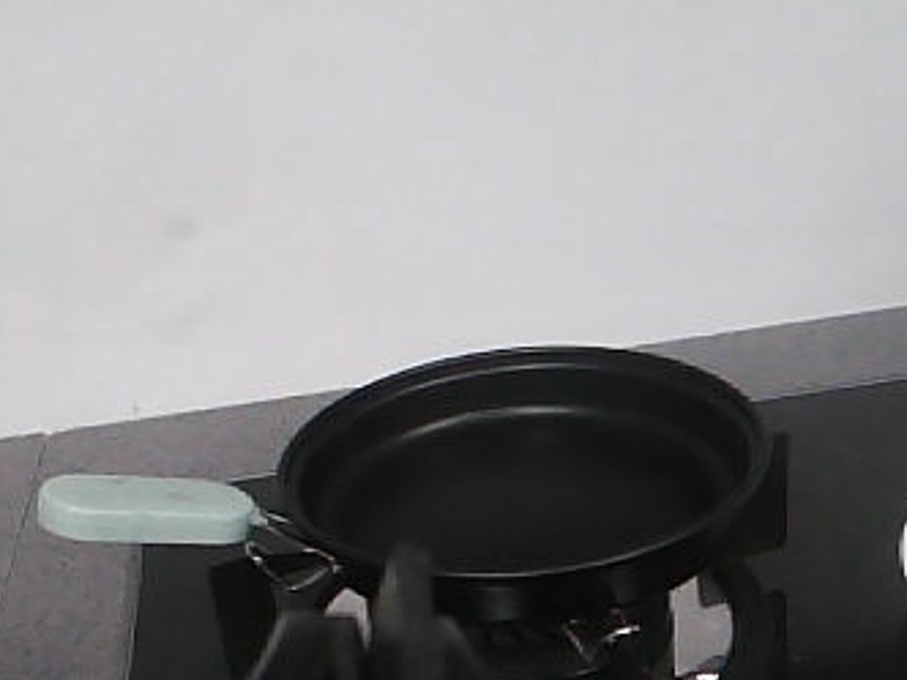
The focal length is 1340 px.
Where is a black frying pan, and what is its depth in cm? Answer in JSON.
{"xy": [572, 482], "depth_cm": 49.5}
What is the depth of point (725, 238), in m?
0.73
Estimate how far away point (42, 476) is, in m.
0.69
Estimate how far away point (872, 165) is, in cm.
72.4
